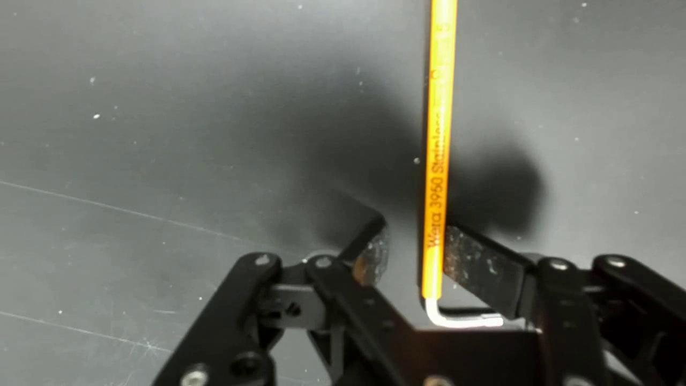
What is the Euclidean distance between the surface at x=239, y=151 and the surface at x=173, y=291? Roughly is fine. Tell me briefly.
Straight line: 73 mm.
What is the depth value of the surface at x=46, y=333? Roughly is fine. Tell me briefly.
184 mm or so.
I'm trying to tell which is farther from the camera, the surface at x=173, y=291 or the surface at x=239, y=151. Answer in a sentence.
That would be the surface at x=173, y=291.
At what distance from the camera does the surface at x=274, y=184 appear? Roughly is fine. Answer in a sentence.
It's 156 mm away.
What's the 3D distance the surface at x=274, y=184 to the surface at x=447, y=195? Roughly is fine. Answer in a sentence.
It's about 69 mm.
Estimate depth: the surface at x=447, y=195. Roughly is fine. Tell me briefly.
Estimated at 156 mm.
